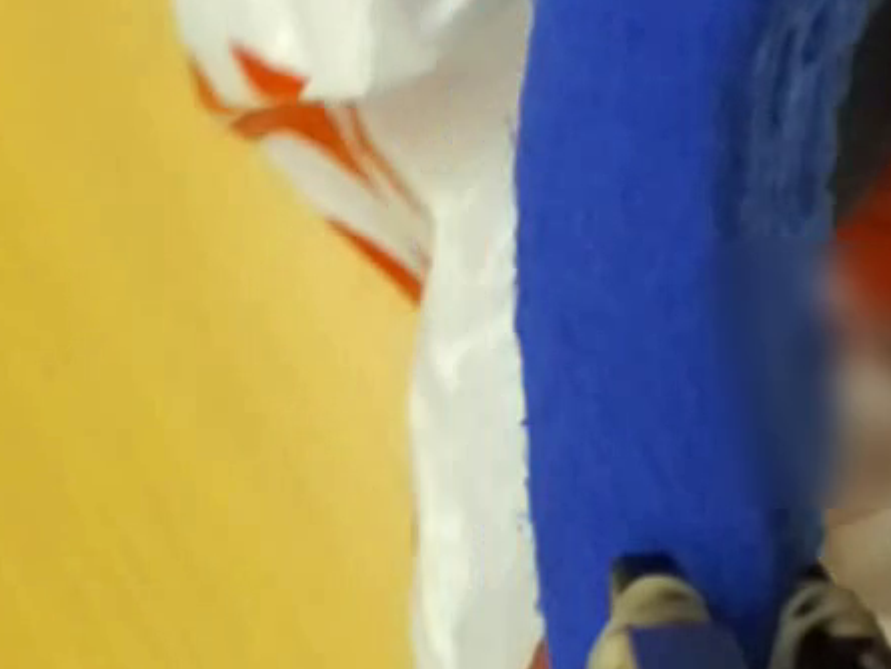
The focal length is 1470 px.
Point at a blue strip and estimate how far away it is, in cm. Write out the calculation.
Position in the image: (663, 185)
Edge pixels: (520, 212), (824, 253)
Size in the image = √((824 − 520)² + (253 − 212)²) = 307 px
Actual size ≈ 3.4 cm
Depth = focal length × actual size ÷ size in the image = 1470 × 3.4 ÷ 307 = 16.3 cm
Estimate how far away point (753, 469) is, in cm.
16.1
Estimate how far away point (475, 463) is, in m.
0.28
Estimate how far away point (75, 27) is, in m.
0.48
